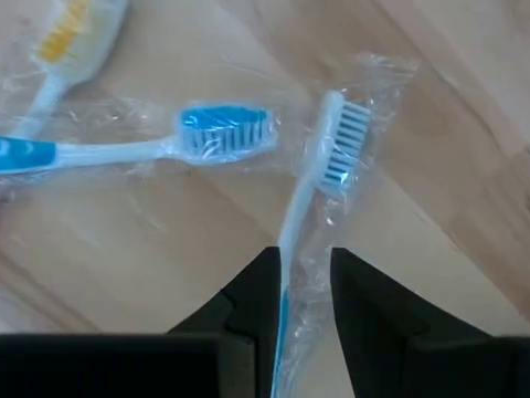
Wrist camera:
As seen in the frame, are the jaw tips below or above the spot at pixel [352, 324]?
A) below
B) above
B) above
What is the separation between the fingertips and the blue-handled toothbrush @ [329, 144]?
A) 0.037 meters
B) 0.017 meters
A) 0.037 meters
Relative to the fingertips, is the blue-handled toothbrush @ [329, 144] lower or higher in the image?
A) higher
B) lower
A) higher
